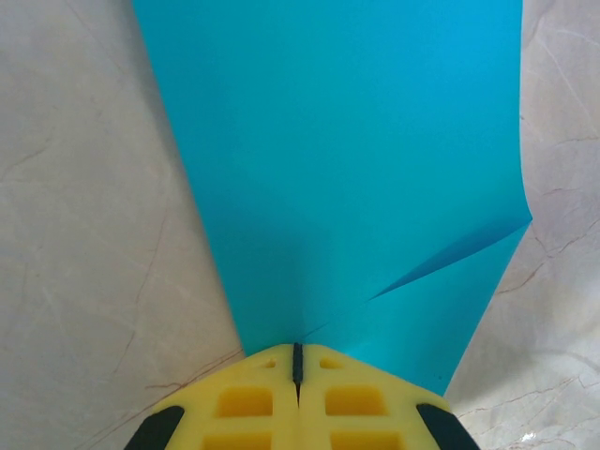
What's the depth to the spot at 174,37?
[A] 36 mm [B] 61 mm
B
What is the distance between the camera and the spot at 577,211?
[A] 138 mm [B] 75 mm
A
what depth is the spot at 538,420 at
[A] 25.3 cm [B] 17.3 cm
B
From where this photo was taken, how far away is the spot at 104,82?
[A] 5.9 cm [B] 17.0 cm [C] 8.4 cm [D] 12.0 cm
A
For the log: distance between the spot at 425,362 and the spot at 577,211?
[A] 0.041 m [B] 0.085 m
B
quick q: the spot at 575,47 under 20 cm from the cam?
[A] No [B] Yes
B
